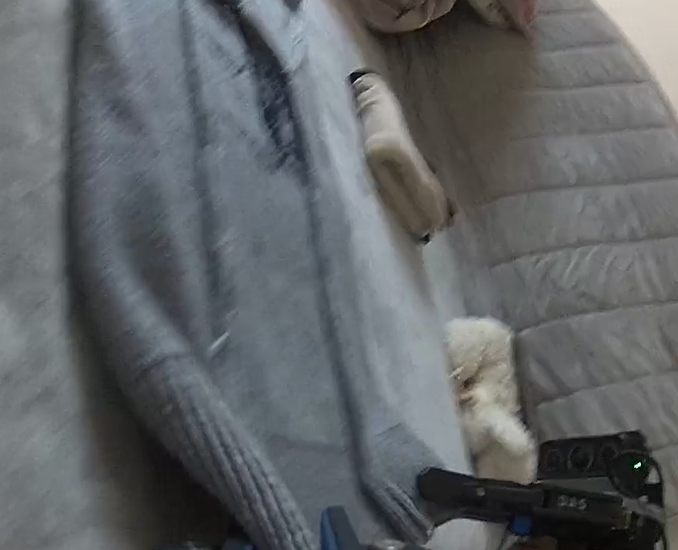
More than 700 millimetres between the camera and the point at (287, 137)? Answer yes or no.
no
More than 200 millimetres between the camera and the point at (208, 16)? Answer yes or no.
yes
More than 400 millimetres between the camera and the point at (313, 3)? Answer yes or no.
yes
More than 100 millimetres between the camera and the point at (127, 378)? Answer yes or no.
yes
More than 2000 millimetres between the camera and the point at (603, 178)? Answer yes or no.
no
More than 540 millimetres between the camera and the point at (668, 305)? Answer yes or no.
yes
